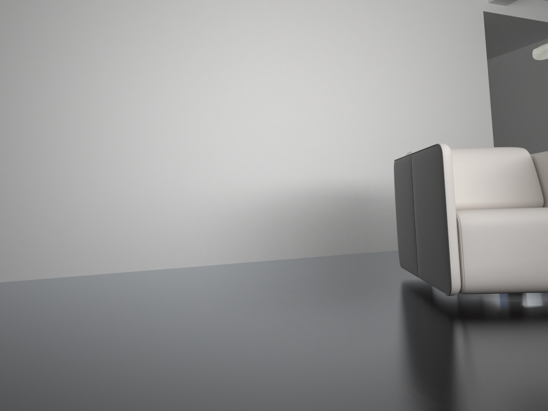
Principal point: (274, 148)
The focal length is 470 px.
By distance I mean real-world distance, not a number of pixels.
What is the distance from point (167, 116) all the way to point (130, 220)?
2.52ft

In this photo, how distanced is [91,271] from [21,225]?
517 mm

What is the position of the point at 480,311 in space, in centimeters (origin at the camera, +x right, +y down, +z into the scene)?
(79, 62, 180)

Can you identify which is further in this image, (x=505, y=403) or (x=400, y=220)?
(x=400, y=220)

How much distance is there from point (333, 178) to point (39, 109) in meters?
2.20

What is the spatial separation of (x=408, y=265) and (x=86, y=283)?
182cm

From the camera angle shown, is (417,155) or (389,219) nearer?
(417,155)

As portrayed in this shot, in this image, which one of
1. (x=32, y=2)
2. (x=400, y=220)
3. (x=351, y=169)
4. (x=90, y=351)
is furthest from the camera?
(x=351, y=169)

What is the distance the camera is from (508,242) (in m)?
1.84

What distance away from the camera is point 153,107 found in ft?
10.9

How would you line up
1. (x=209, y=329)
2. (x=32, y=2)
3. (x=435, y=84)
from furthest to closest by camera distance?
(x=435, y=84) → (x=32, y=2) → (x=209, y=329)

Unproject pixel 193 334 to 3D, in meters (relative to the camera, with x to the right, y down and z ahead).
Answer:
(-0.27, 0.63, 1.60)

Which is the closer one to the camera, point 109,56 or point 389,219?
point 109,56

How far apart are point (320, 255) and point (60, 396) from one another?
2.75m

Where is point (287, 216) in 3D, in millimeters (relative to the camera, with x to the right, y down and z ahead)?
(105, 520, 3627)

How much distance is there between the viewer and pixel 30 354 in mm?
1432

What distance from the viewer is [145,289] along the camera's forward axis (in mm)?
2467

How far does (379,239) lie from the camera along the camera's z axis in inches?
154

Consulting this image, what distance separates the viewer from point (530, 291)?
6.04 ft

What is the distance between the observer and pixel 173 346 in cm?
147

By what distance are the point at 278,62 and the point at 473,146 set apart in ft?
6.85

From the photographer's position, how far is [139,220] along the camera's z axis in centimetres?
320

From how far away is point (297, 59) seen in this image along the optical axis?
3817 mm
